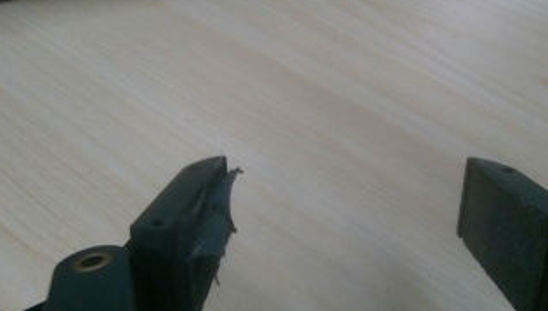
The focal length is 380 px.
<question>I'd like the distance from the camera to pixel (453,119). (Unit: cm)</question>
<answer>17.2</answer>
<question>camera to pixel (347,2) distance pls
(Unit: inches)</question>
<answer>8.5</answer>
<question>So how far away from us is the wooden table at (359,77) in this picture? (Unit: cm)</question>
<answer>18.9</answer>
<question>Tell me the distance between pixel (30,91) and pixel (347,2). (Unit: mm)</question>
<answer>177</answer>
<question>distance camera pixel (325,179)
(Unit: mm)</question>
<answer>165</answer>
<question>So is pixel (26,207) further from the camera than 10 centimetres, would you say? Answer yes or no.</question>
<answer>yes</answer>
